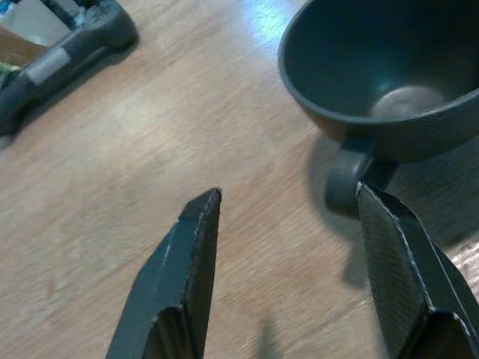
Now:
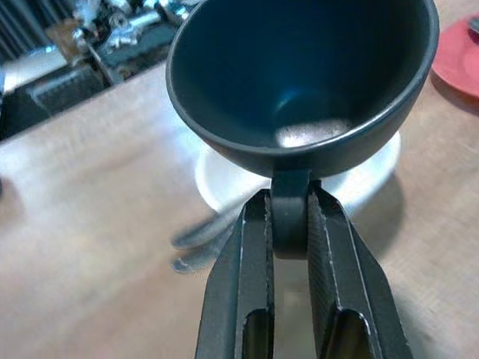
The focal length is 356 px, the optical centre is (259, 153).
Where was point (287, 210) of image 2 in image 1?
on the gripper
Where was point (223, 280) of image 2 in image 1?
on the gripper
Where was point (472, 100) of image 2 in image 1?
out of view
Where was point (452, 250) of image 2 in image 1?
out of view
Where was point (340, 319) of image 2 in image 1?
on the gripper
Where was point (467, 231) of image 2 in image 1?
out of view
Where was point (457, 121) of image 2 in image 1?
out of view
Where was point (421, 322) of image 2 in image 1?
out of view
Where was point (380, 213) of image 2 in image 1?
out of view
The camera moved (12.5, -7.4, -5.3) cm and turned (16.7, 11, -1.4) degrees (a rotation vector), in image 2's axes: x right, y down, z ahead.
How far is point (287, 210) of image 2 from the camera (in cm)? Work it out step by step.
Same point in image 1: it moves with the camera, so can't triangulate
Depth by eye ~ 9.6 cm
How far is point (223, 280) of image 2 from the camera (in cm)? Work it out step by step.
Same point in image 1: it moves with the camera, so can't triangulate
Depth by eye ~ 7.3 cm
